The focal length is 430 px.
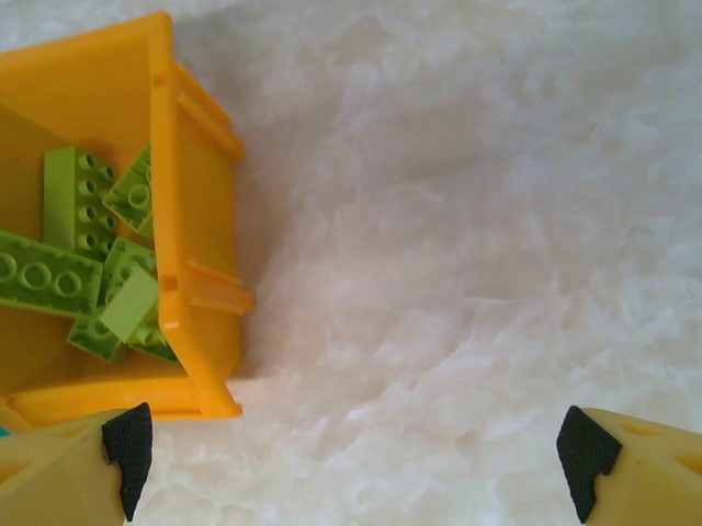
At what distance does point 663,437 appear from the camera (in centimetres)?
7.5

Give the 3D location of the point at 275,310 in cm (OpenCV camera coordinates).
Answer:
(-4.1, 2.3, 23.4)

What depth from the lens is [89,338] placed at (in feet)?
0.777

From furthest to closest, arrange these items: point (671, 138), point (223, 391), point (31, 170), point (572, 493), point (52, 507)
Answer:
point (31, 170), point (671, 138), point (223, 391), point (572, 493), point (52, 507)

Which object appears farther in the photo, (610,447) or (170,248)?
(170,248)

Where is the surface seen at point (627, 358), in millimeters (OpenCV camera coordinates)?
(126, 42, 195)

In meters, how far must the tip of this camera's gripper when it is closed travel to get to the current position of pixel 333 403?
0.130

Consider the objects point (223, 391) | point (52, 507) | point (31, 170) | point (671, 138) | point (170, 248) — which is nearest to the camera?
point (52, 507)

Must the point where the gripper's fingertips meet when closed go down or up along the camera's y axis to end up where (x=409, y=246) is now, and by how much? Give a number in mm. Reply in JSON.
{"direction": "up", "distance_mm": 47}

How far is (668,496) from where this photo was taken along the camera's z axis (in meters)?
0.064

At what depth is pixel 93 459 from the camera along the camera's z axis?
7.4 cm

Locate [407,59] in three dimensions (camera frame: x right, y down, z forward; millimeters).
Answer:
(32, -119, 246)

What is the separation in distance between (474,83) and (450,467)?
0.652ft

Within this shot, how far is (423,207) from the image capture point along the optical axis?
0.228 meters

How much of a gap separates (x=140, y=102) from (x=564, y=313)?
24.6 cm

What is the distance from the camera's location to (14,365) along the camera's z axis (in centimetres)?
21.2

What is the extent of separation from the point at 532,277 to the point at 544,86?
10.3cm

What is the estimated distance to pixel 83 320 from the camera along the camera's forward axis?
238 millimetres

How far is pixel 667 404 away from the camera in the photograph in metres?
0.188

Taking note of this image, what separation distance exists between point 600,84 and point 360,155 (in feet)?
0.424

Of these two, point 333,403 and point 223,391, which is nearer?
point 223,391

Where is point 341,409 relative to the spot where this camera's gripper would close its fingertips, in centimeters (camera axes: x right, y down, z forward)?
(-0.5, 3.6, 12.4)

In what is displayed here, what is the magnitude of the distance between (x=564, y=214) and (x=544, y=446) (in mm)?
111

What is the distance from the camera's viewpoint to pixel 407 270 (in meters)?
0.224

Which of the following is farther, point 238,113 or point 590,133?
point 238,113

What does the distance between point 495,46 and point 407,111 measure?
6.0 centimetres

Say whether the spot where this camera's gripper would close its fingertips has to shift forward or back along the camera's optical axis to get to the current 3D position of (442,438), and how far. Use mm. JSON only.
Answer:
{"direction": "forward", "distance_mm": 112}
